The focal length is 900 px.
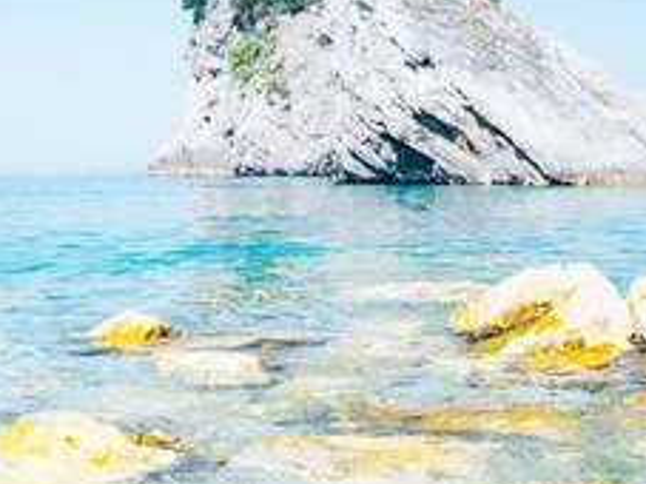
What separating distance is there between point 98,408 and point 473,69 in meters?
50.0

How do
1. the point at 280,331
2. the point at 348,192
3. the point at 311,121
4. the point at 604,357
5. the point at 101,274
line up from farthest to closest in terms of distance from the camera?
1. the point at 311,121
2. the point at 348,192
3. the point at 101,274
4. the point at 280,331
5. the point at 604,357

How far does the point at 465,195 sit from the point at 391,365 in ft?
125

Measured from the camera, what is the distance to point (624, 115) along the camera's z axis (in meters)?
59.3

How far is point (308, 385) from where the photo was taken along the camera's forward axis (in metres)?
9.43

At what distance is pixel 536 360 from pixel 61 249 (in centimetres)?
1844

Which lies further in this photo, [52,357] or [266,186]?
[266,186]

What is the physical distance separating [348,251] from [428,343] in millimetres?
11692

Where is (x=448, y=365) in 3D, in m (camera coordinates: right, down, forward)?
(1.37, 1.39, 10.25)

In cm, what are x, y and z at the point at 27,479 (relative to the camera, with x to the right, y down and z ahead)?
(-218, 175, 647)

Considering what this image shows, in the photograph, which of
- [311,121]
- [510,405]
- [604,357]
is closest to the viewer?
[510,405]

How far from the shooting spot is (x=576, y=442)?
7440mm

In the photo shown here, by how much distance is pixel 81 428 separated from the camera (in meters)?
7.20

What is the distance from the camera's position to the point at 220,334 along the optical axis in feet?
40.9

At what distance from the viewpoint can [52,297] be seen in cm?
1645

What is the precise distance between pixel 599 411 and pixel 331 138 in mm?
59386

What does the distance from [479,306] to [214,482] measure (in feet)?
21.3

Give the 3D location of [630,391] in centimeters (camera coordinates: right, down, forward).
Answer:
(295, 145, 902)

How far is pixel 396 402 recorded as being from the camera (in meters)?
8.70

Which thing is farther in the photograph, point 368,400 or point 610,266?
point 610,266

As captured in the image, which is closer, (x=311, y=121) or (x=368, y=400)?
(x=368, y=400)

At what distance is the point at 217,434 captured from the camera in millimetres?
7729

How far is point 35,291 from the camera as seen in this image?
56.4ft
